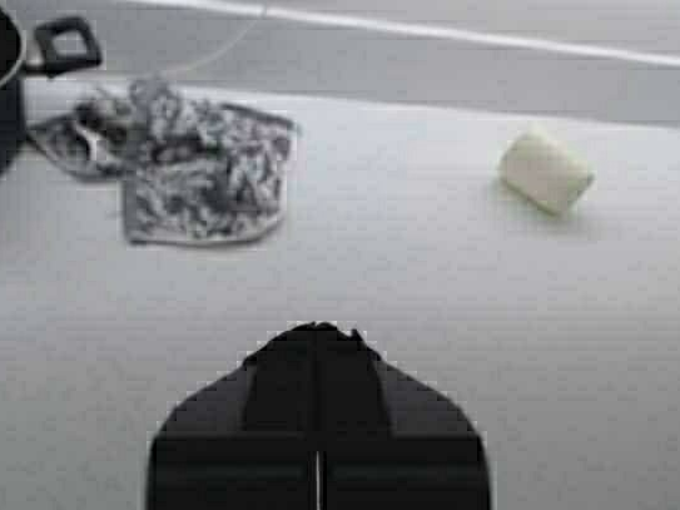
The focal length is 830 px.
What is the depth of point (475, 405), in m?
0.673
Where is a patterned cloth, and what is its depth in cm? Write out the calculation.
Location: (199, 166)
Edge pixels: (36, 124), (283, 203)
Size in the image = sqrt((283 - 36)**2 + (203 - 124)**2) = 259 px
True size ~ 24.0 cm
Depth = focal length * true size / size in the image = 830 * 24.0 / 259 = 76.9 cm
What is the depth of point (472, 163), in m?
0.900
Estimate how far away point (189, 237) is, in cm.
72.1
